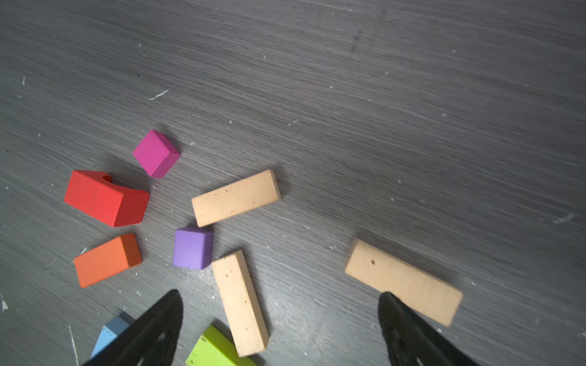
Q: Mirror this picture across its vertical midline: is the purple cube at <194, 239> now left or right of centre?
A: right
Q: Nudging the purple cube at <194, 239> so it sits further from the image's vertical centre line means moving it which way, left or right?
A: left
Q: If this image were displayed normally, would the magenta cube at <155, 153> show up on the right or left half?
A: left
